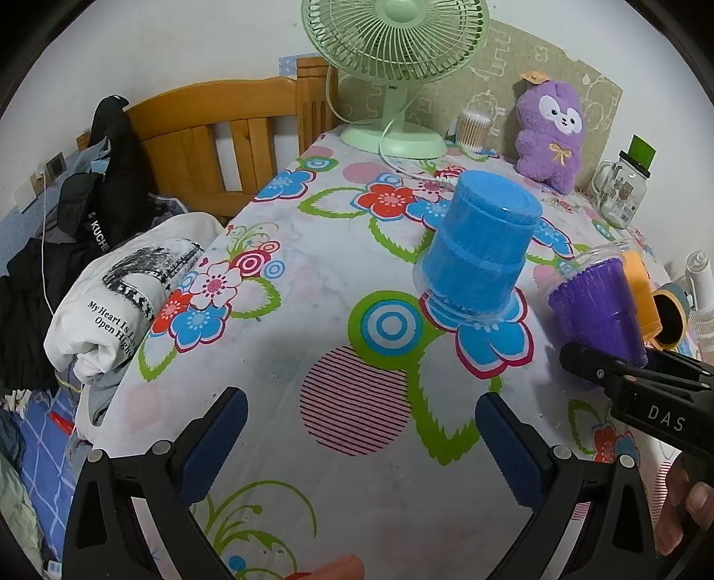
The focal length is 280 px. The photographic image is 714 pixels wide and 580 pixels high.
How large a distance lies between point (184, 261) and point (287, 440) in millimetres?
359

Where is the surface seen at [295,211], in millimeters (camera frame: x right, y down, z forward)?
(-59, -92, 238)

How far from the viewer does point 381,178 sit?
0.955 ft

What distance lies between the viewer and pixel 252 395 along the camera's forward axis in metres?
0.13

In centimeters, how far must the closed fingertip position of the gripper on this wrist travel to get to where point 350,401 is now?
1.4

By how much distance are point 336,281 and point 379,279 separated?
0.098ft

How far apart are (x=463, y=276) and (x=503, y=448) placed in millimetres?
100

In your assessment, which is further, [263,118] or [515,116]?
[263,118]

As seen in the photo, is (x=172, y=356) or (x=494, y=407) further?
(x=172, y=356)

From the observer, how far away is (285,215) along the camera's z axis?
0.763ft

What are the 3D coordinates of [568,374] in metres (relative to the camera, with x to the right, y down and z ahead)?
(0.147, 0.044, 0.148)

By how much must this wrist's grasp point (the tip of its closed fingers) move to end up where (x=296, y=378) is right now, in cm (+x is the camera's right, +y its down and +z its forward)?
(-3.4, 0.1, 1.1)

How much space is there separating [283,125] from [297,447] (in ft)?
1.93

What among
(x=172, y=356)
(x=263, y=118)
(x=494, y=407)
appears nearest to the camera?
(x=494, y=407)

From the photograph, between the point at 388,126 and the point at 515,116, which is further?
the point at 515,116

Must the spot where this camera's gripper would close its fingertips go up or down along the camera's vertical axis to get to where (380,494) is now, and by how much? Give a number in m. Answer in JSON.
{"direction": "down", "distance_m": 0.051}

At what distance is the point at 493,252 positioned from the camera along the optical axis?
135mm

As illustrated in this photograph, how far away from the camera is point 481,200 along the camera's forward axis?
123 millimetres

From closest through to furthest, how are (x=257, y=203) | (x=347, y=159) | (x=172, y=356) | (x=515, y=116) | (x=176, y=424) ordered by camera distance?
(x=176, y=424), (x=172, y=356), (x=257, y=203), (x=347, y=159), (x=515, y=116)

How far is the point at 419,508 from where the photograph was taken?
0.10 metres

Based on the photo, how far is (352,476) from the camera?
112 mm

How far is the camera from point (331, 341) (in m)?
0.16

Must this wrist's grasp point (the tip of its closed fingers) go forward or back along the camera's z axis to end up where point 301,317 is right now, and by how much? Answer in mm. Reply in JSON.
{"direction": "forward", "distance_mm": 36}

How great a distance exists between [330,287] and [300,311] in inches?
1.07

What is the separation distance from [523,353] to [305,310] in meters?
0.15

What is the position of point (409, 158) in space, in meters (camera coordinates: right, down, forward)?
(0.071, -0.219, 0.345)

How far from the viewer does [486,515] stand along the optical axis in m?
0.10
